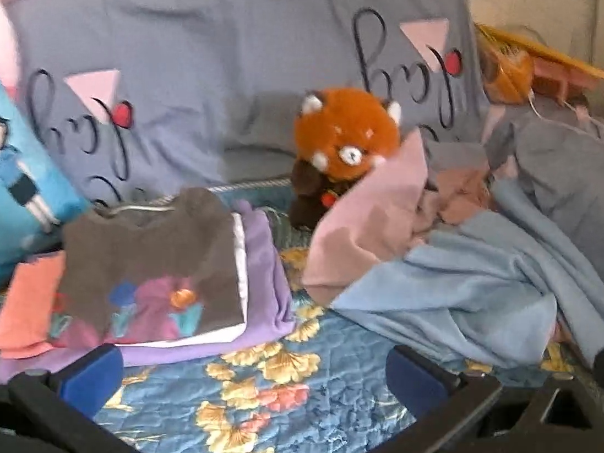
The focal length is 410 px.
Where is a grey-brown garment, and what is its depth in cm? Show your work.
Location: (126, 248)
Endpoints: (62, 276), (234, 256)
Apparent size = √((234 − 62)² + (276 − 256)²) = 173 px
Real size ≈ 21.4 cm
Distance = focal length × real size ÷ apparent size = 410 × 21.4 ÷ 173 = 50.7 cm
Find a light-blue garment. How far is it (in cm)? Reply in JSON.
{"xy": [480, 293], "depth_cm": 42.4}
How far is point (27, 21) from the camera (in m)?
0.575
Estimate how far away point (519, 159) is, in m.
0.529
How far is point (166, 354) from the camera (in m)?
0.443
